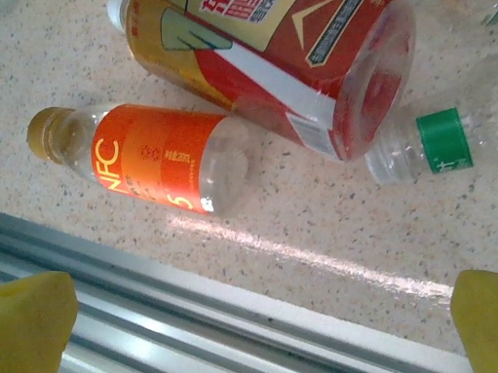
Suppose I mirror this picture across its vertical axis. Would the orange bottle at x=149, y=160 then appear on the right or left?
Right

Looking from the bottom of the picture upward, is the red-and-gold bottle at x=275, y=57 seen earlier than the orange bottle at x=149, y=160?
No

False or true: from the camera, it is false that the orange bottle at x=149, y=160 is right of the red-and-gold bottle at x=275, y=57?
True

